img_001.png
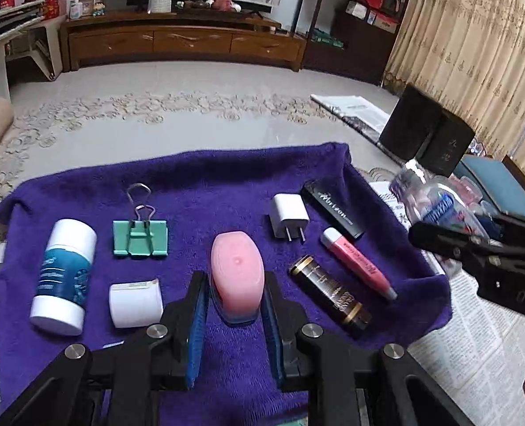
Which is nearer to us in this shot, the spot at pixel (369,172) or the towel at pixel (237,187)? the towel at pixel (237,187)
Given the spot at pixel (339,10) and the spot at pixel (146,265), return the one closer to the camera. the spot at pixel (146,265)
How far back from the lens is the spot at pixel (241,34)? approx. 1.666 meters
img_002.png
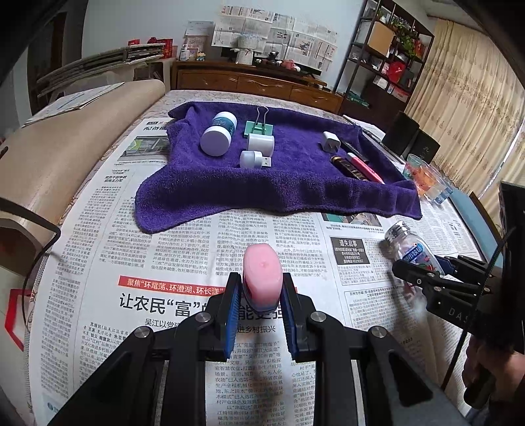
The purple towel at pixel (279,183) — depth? approx. 0.174 meters
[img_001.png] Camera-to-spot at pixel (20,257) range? approx. 0.131 meters
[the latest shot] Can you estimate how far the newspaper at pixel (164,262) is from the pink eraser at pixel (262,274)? approx. 0.085 meters
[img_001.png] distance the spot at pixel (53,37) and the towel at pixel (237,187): approx. 1.894 meters
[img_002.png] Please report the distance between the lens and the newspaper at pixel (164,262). approx. 0.139 meters
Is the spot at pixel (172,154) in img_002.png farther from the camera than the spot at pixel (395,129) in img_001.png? nope
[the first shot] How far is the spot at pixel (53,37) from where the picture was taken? approx. 1.073 meters
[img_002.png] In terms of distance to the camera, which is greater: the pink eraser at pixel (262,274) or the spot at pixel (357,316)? the spot at pixel (357,316)
